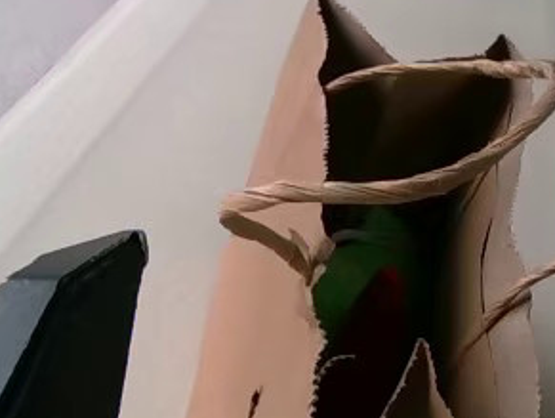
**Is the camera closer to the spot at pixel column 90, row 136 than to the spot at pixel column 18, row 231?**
no

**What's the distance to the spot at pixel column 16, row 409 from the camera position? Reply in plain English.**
The camera is separated from the spot at pixel column 16, row 409 by 6.5 cm.

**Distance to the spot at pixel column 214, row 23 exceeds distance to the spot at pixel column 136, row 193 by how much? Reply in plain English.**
Relative to the camera, the spot at pixel column 214, row 23 is deeper than the spot at pixel column 136, row 193 by 14.3 cm.

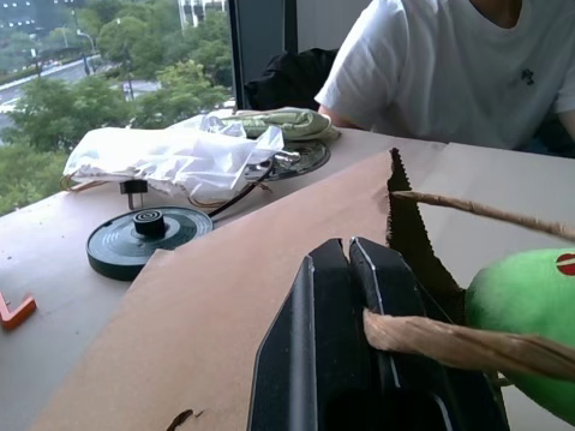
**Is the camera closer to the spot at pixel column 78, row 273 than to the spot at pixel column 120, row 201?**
yes

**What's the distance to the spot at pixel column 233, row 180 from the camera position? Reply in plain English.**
The camera is separated from the spot at pixel column 233, row 180 by 50.8 cm.

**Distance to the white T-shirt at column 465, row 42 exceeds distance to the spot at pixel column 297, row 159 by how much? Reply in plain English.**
Relative to the camera, the white T-shirt at column 465, row 42 is deeper than the spot at pixel column 297, row 159 by 16.6 cm.

